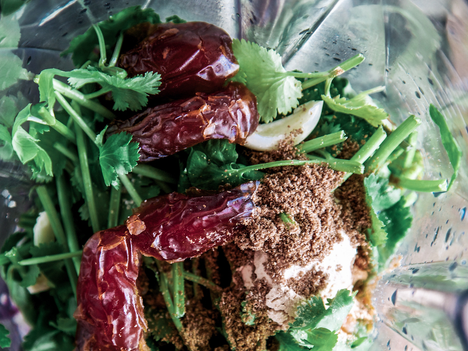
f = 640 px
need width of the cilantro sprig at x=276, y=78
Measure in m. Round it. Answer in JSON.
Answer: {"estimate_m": 0.02}
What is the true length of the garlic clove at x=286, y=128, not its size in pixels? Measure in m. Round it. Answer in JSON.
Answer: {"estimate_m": 0.03}
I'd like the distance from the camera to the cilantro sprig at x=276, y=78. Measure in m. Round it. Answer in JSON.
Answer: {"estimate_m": 0.21}
